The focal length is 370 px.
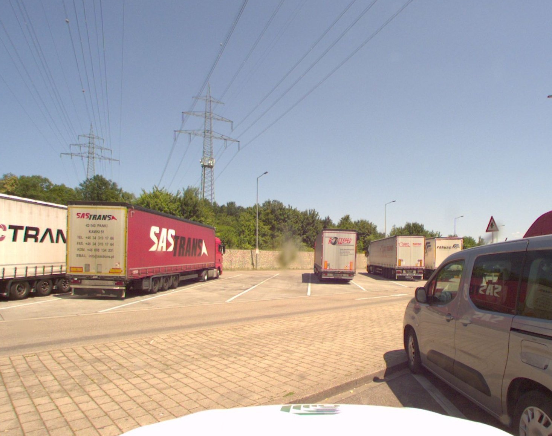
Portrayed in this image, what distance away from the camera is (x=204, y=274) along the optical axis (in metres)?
26.4

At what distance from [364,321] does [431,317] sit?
473 centimetres

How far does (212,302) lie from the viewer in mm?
15280

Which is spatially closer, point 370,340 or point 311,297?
point 370,340

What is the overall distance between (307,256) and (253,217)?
9994 millimetres

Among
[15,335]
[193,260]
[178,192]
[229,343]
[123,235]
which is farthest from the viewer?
[178,192]

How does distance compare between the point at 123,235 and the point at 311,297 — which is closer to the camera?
the point at 123,235

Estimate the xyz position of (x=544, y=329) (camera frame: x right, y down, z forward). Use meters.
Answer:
(1.83, 0.74, 2.27)

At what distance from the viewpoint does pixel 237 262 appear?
155 ft

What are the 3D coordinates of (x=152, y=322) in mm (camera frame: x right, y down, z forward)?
(-3308, 2814, 9921)

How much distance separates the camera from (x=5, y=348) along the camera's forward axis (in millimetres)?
6907

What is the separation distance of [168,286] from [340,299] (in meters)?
9.59

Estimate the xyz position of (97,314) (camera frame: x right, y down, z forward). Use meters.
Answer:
(-5.70, 3.09, 11.96)

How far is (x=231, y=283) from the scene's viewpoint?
25677 mm

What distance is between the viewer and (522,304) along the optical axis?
259cm

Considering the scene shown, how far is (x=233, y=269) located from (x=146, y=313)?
114 feet

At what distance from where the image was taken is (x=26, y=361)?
5.34 meters

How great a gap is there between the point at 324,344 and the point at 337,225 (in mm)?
65887

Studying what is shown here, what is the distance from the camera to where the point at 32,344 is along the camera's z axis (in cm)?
714

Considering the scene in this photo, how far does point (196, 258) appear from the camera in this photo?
24322mm

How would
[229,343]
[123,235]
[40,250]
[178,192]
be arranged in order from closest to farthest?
[229,343] < [123,235] < [40,250] < [178,192]

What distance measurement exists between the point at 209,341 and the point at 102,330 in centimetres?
352
